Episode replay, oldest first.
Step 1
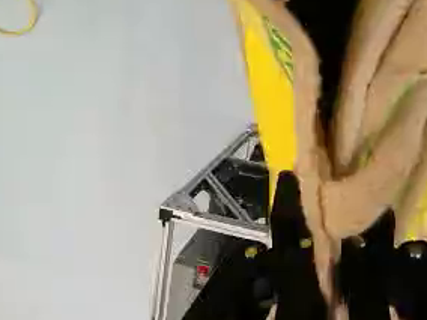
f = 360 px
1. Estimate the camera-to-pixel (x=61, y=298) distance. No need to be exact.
1.7 metres
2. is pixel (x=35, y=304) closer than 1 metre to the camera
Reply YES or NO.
NO
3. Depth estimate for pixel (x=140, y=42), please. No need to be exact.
1.2 metres
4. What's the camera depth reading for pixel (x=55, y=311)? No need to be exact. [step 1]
1.8 metres
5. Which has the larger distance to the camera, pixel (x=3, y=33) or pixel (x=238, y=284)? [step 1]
pixel (x=3, y=33)
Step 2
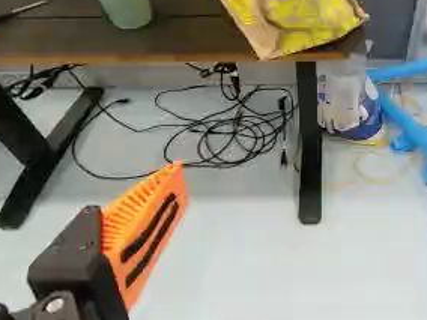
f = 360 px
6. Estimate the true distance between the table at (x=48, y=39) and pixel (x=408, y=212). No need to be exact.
1.0 metres
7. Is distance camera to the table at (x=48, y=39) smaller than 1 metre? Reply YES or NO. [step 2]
YES
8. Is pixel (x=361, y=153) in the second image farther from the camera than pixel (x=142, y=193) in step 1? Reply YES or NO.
NO
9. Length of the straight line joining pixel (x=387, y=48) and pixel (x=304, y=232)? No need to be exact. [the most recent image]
0.7 metres
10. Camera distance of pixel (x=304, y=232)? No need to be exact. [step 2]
1.1 metres
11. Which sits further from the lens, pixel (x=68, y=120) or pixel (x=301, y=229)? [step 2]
pixel (x=68, y=120)
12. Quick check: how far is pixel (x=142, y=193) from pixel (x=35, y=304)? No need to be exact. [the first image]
0.7 metres
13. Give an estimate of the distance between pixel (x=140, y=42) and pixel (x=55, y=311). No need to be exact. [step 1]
1.2 metres
